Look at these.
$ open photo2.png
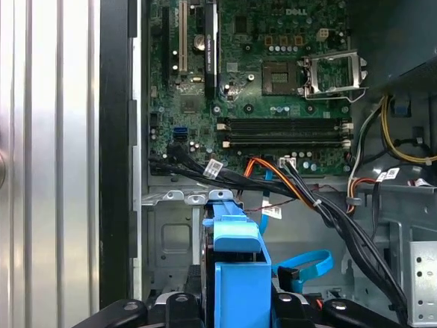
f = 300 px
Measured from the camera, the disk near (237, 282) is 4.3 in away.
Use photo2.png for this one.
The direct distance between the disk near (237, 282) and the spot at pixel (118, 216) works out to 4.4 in.
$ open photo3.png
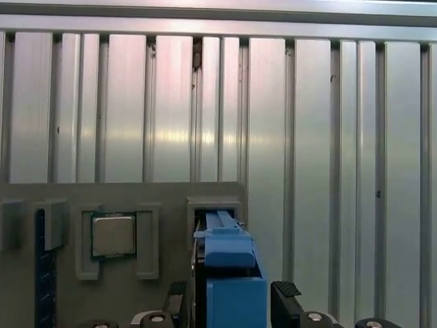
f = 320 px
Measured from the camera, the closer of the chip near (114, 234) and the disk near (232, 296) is the disk.
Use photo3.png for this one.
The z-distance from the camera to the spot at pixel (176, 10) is 10.8 in.
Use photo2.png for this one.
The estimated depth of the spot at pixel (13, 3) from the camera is 14.6 in.
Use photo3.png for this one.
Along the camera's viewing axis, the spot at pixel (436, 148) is 11.1 in out.
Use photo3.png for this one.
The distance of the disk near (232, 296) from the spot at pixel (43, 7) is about 11.3 in.
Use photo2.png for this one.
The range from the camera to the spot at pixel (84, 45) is 14.7 in.
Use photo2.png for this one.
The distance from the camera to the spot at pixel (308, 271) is 7.3 in.
